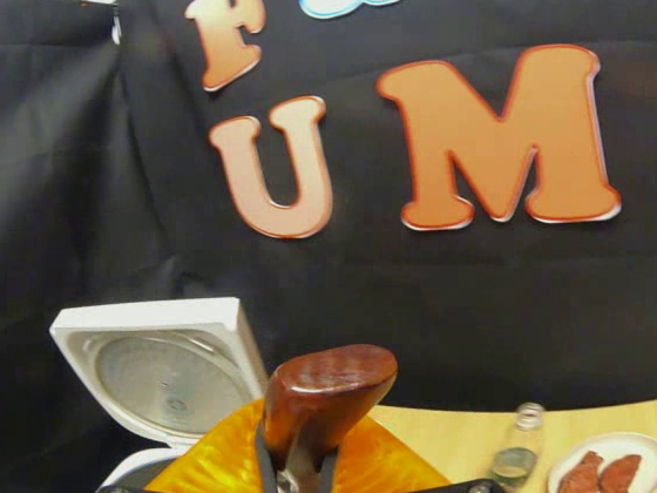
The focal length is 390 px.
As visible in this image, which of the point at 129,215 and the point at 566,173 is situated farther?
the point at 129,215

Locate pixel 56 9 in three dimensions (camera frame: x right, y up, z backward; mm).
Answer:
(-934, 949, -795)

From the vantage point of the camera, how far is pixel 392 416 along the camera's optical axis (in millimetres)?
679

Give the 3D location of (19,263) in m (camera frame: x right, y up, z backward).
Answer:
(-0.778, -0.061, -0.714)

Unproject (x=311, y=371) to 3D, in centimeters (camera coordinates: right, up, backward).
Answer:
(-0.4, -3.5, -8.8)

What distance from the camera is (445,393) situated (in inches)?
28.62

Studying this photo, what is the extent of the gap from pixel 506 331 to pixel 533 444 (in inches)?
12.70

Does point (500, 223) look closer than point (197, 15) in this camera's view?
Yes

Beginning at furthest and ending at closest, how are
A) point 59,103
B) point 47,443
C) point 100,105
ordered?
point 100,105, point 59,103, point 47,443

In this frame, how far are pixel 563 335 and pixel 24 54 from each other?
1626mm

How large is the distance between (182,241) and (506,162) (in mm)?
911

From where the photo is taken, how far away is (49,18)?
0.777 metres

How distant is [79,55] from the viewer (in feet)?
2.999

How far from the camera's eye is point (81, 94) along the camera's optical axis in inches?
36.74

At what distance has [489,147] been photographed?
1.793 feet

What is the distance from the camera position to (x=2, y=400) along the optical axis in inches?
23.34

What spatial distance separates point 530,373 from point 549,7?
0.748 m

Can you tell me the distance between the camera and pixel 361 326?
80.5 centimetres

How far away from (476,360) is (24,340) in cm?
105.8

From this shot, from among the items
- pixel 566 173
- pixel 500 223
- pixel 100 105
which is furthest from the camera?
pixel 100 105

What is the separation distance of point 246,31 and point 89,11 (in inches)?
32.74

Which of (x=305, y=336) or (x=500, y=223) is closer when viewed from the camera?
(x=500, y=223)

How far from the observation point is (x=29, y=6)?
69.7 centimetres
